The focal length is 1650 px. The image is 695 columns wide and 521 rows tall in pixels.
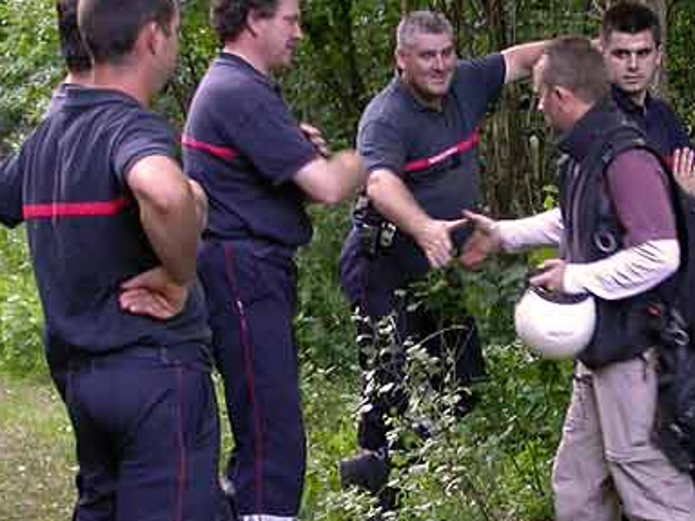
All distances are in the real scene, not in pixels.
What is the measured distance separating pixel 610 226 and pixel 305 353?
4.78m

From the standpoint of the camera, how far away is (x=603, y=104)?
5.14 m

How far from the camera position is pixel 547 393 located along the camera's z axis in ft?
20.6

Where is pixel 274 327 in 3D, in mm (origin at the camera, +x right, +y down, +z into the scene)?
(-230, 213, 5228)

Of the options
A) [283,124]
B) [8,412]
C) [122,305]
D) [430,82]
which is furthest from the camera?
[8,412]

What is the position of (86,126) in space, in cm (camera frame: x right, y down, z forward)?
(-68, -35, 434)

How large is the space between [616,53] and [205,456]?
7.21 feet

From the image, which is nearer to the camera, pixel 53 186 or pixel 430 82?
pixel 53 186

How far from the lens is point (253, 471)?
5.25 meters

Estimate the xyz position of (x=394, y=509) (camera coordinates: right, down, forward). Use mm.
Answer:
(179, 946, 6248)

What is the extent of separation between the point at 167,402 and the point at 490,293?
197 cm

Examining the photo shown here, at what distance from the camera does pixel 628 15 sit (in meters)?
5.67

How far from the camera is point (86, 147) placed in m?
4.29

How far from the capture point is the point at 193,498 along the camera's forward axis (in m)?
4.40

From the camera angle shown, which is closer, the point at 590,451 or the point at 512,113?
the point at 590,451

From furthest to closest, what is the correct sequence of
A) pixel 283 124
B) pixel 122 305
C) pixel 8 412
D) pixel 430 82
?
pixel 8 412, pixel 430 82, pixel 283 124, pixel 122 305

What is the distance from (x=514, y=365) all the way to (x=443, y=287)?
59cm

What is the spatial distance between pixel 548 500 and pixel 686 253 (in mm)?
1533

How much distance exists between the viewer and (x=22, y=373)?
429 inches

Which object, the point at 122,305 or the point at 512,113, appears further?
the point at 512,113

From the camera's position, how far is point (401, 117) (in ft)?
20.0

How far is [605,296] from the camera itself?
496cm

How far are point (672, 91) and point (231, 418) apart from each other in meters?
4.91
